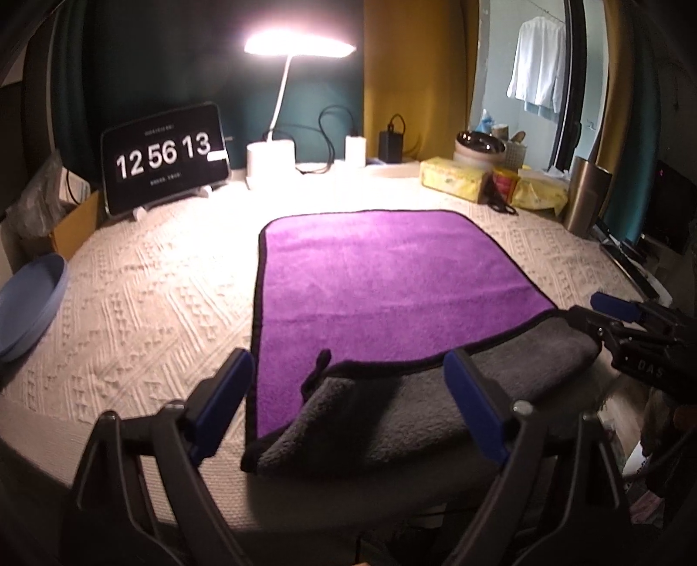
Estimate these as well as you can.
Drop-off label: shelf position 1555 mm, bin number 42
Q: Tell me the distance from the viewpoint to the grey underside at (414, 405). A rough figure will do. Don't use digits.
A: one hundred forty-two millimetres
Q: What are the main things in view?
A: Towel, lamp, digital clock display, yellow packs, blue bowl-like item, metal cup, gripper fingers
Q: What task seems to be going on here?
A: Folding a towel
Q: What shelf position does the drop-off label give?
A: 1555 mm
Q: What distance separates the clock tablet at (166, 157) from the purple towel at (375, 279)? A rough figure will do. Don't use digits.
A: four hundred thirty-six millimetres
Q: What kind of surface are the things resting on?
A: A table with a cream patterned cloth
